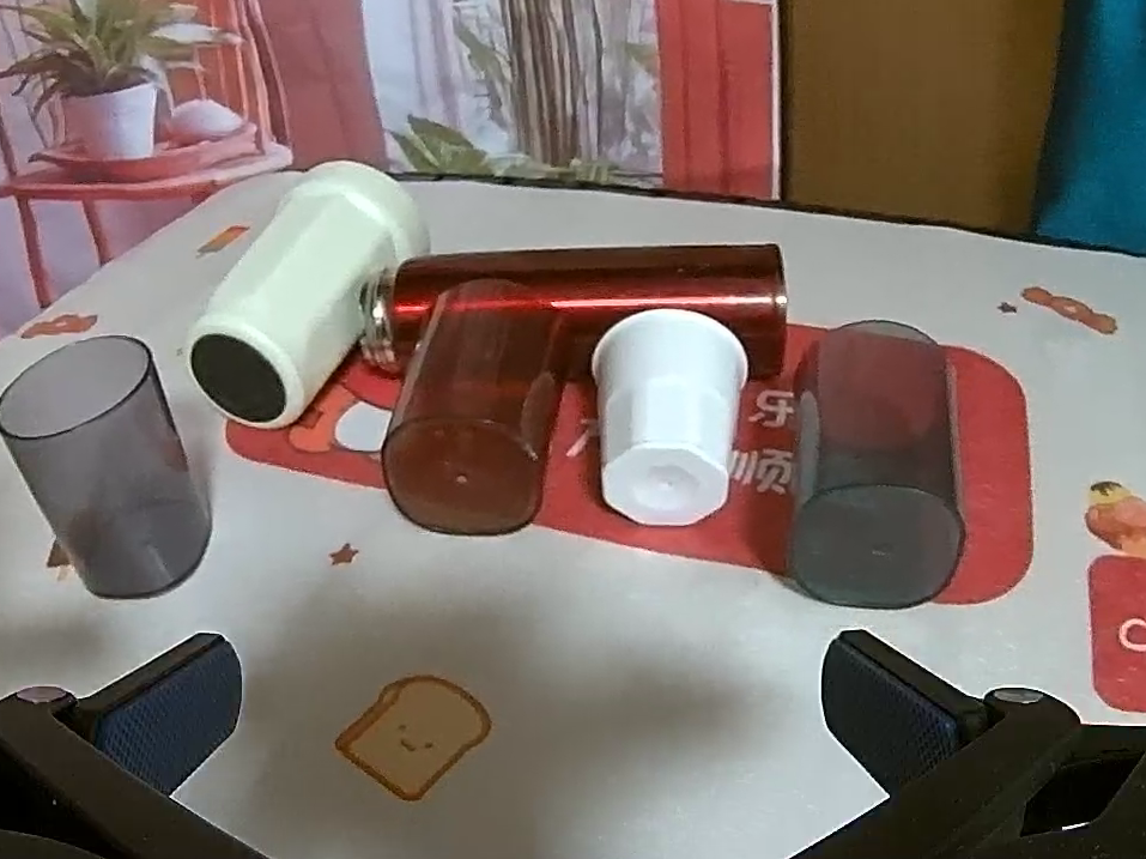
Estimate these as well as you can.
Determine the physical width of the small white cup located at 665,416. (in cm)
Roughly 5.4cm.

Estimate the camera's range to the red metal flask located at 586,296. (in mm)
Roughly 398mm.

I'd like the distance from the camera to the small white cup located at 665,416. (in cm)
Roughly 32.7cm.

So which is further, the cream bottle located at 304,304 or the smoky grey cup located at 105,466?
The cream bottle.

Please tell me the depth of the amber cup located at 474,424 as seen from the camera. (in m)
Roughly 0.327m.

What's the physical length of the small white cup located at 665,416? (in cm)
Roughly 8.6cm.

